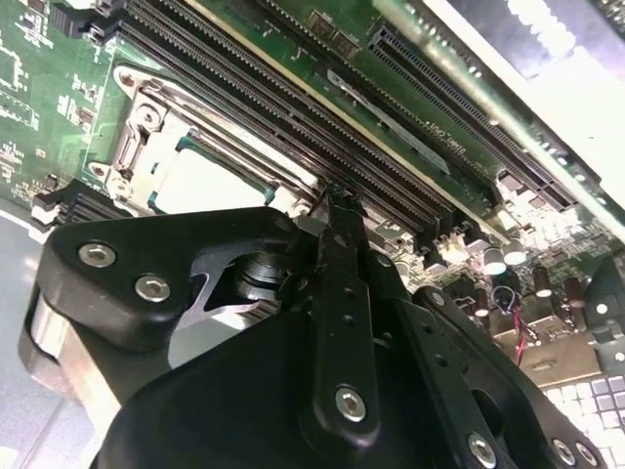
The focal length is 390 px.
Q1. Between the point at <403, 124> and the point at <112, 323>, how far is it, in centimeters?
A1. 10.5

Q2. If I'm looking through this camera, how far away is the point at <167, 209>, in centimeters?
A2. 17.4

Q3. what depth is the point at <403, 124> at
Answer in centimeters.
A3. 13.0

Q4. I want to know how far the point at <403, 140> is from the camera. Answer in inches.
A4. 4.4

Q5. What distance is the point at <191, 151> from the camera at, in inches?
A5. 5.8

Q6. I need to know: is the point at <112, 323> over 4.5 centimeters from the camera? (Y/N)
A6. Y

